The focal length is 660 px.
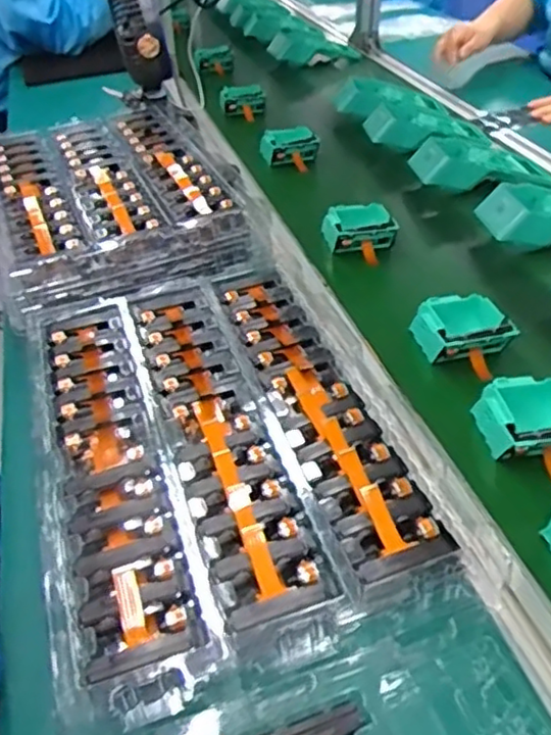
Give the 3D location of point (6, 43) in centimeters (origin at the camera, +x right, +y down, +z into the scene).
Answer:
(-59.0, -71.0, 137.0)

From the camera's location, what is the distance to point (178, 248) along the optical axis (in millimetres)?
664

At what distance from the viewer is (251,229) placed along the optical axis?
696 millimetres

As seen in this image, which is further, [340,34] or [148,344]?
[340,34]

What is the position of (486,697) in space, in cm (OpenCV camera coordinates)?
(11.9, 18.5, 39.6)

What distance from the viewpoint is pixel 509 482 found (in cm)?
54.2

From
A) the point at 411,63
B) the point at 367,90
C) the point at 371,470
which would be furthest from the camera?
the point at 411,63

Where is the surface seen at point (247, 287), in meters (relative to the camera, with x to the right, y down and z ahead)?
(-0.028, -0.081, 0.655)

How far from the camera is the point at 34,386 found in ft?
1.865

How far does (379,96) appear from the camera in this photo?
1.061 meters

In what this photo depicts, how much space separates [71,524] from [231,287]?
287mm

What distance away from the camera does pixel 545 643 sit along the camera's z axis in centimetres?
42.2

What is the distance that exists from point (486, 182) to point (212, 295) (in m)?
0.478

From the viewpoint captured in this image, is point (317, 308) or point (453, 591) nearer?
point (453, 591)

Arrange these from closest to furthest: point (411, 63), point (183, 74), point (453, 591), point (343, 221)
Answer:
point (453, 591), point (343, 221), point (183, 74), point (411, 63)

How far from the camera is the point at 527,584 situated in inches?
17.93

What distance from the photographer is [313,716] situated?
0.382 m

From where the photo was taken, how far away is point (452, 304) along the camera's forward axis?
2.129 feet

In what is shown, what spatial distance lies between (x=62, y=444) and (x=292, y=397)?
18.2 centimetres

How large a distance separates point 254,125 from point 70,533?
87.7 centimetres

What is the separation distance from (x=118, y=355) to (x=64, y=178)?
31.2 cm

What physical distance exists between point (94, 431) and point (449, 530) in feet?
0.887
